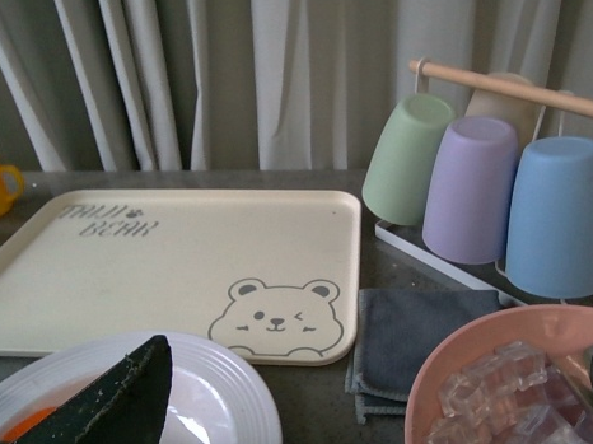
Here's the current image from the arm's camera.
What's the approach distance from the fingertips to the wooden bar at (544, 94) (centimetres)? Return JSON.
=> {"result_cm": 33.8}
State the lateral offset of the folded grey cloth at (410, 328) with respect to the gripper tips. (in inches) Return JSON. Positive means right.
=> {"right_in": 1.9}
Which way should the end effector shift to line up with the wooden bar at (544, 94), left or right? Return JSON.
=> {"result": "right"}
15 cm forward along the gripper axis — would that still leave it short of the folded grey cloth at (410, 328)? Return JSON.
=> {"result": true}
